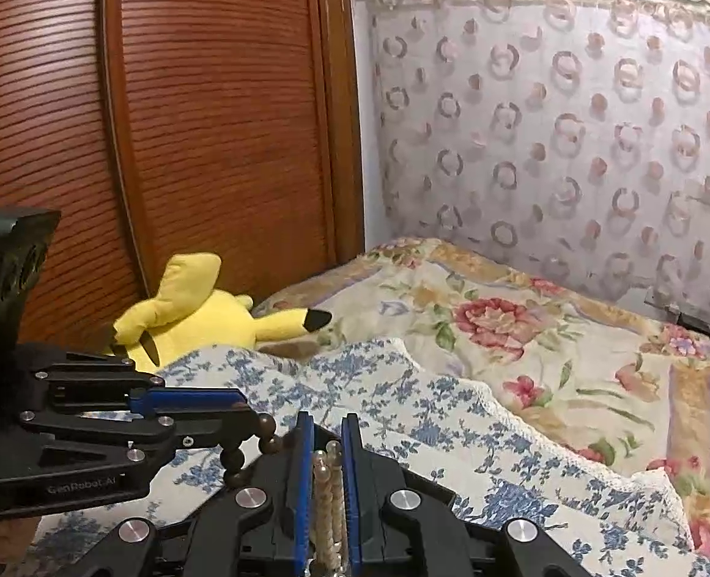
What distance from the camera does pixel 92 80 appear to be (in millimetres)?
617

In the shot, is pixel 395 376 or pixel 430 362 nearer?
pixel 395 376

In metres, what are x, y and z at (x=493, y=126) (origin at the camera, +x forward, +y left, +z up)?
(1.741, -0.721, 0.851)

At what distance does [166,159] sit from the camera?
0.81 meters

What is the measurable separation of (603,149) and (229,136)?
1.63 metres

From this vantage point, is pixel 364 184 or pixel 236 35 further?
pixel 364 184

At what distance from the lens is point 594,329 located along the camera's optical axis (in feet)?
3.17

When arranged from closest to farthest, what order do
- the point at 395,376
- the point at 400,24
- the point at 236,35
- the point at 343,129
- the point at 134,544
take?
the point at 134,544 < the point at 395,376 < the point at 236,35 < the point at 343,129 < the point at 400,24

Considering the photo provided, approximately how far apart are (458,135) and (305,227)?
112.8 cm

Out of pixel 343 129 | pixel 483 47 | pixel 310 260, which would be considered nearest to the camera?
pixel 310 260

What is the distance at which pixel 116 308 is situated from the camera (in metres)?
0.82

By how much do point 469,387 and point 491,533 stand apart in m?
0.68

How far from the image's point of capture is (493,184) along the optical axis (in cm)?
186.8

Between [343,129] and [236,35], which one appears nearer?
[236,35]

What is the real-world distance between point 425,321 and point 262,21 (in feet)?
3.33

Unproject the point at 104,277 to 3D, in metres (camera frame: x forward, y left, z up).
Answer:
(0.777, 0.608, 0.043)

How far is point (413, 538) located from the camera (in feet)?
0.21

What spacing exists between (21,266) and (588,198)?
79.10 inches

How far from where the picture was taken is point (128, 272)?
0.83 metres

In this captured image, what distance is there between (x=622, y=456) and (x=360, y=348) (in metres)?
0.61

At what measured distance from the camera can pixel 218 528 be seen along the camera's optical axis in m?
0.06

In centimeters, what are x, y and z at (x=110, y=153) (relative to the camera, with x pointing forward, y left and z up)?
(71.7, 56.4, 34.2)

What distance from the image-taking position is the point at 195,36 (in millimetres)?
757
